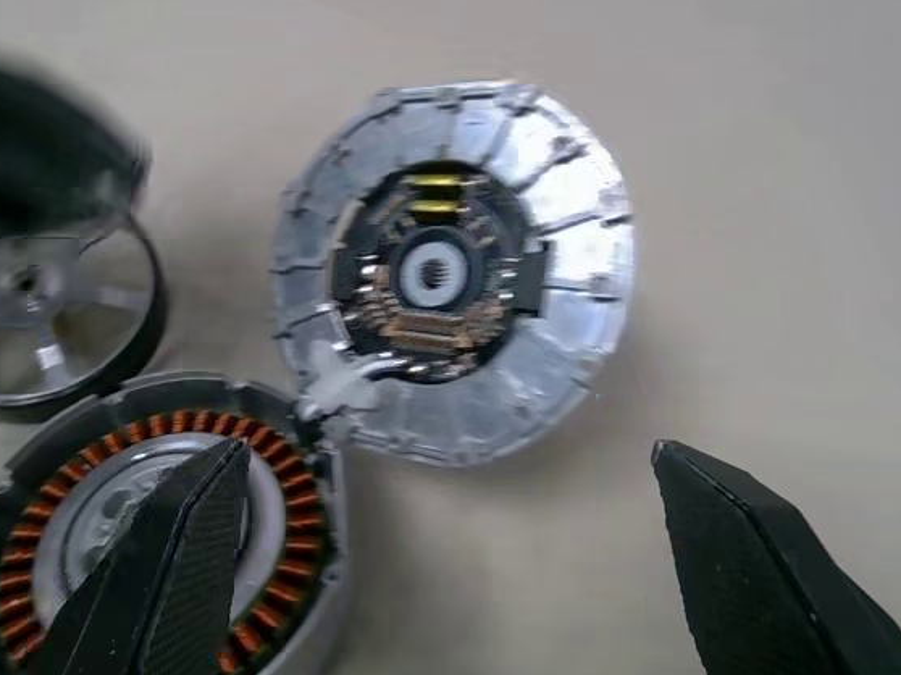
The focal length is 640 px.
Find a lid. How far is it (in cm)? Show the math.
Pixel: (456, 239)
Opposite edges: (453, 84), (453, 465)
Apparent span = 465 − 84 = 381 px
True span ≈ 7.7 cm
Distance = focal length × true span ÷ apparent span = 640 × 7.7 ÷ 381 = 12.9 cm
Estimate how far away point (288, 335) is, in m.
0.147
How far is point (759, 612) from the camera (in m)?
0.072
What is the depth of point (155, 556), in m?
0.071
